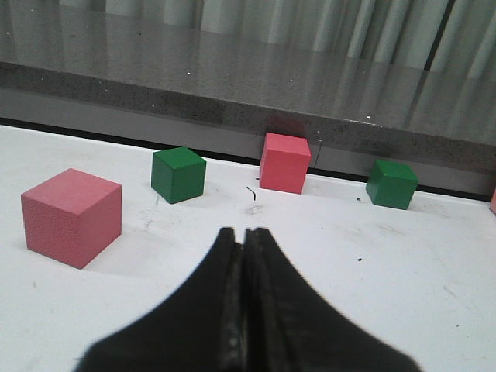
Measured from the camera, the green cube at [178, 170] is 17.2 inches away.
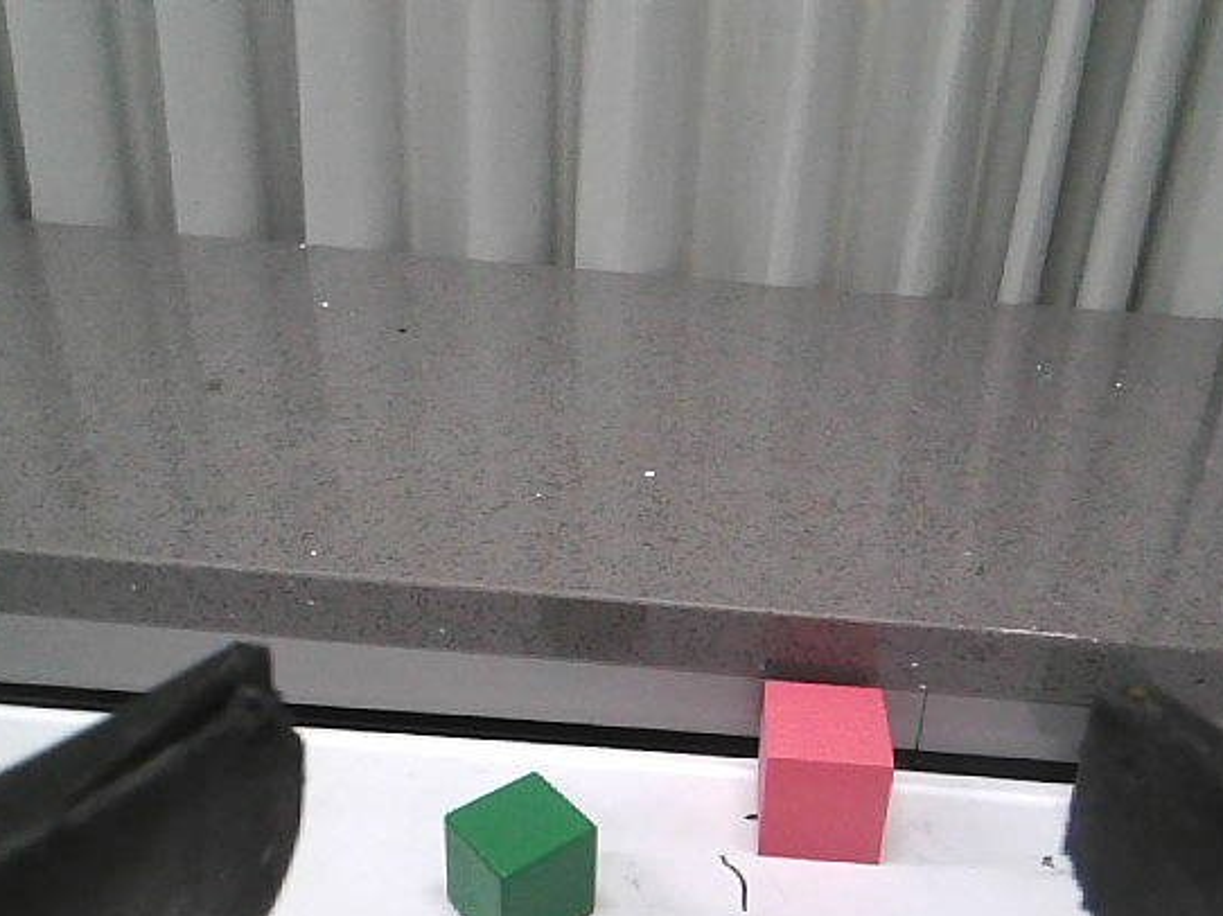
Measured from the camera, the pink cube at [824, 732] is 20.8 inches away.
